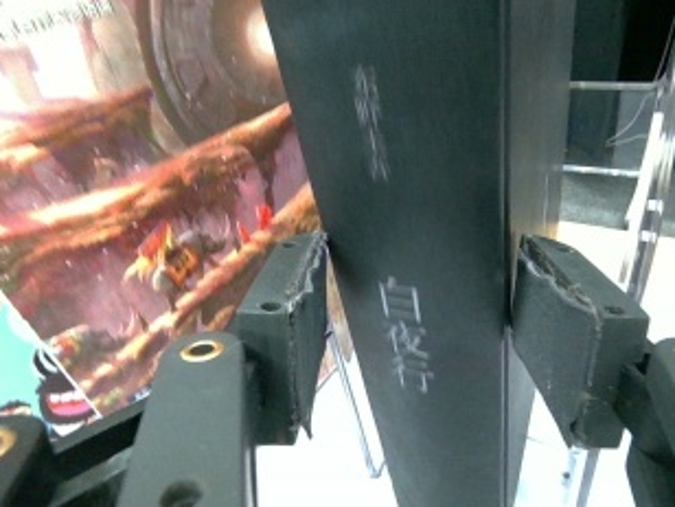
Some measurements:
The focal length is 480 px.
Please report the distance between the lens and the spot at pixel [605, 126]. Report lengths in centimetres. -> 19.6 cm.
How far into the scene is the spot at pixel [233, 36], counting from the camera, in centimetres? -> 18.0 cm.
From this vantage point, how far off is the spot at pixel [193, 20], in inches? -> 6.7 in.
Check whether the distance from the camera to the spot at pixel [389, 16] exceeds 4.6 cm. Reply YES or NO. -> YES.
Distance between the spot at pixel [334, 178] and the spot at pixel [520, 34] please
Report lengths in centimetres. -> 4.2 cm.
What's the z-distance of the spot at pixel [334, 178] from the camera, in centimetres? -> 9.5 cm.
